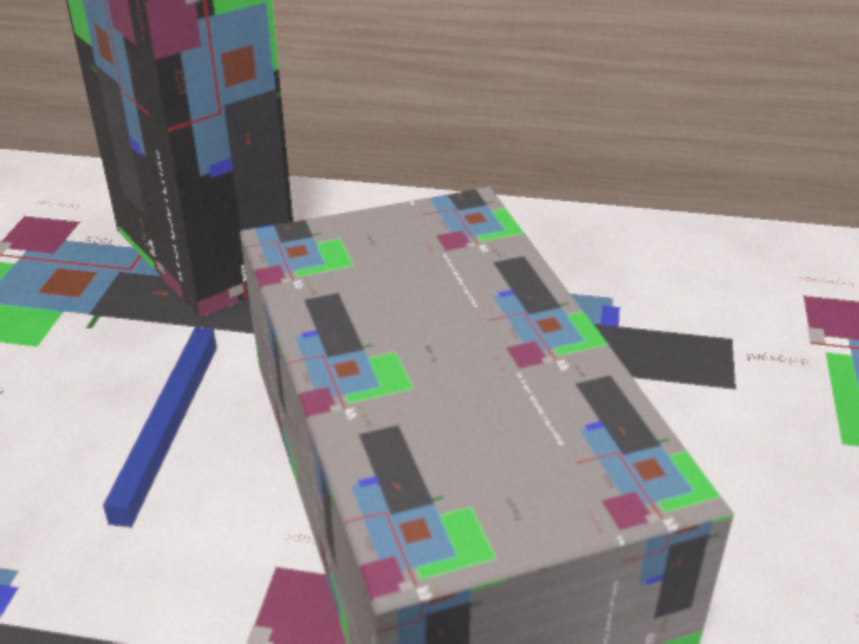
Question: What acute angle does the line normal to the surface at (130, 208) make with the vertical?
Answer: around 90°

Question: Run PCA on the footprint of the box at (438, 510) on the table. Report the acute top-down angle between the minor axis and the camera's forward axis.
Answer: around 71°

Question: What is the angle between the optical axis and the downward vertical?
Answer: around 52°

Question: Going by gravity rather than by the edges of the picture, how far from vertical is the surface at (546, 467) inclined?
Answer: around 90°

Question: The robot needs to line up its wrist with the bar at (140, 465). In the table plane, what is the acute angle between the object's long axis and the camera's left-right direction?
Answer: around 82°

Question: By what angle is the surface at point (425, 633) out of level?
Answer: around 90°

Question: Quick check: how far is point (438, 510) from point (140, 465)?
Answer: around 12.9 cm

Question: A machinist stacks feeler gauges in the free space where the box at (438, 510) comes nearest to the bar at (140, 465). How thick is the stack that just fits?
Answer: around 1.9 cm

